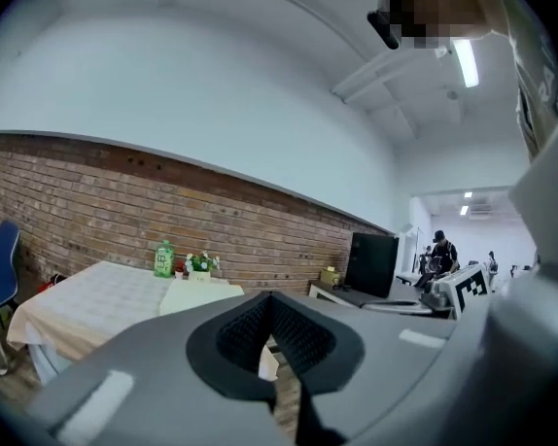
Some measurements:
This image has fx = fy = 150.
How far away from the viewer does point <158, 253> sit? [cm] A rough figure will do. 64 cm.
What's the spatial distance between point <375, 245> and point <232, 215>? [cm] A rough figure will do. 115 cm.
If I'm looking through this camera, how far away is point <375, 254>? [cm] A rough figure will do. 109 cm.
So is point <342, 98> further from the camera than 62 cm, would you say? Yes.
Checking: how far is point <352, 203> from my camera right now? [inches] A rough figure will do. 55 in.
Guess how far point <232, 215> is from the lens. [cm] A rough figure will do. 93 cm.
